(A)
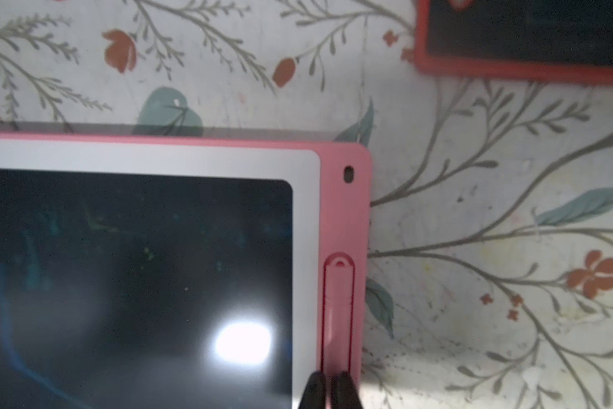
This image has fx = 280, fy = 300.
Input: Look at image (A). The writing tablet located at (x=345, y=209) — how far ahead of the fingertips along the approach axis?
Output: about 0.016 metres
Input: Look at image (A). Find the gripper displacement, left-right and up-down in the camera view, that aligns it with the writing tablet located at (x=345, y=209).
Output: 0.003 metres right; 0.055 metres up
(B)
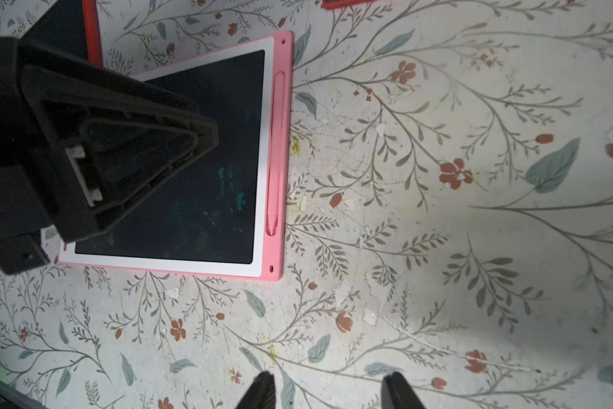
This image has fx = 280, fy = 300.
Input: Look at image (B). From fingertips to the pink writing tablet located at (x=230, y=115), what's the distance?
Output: about 0.220 metres
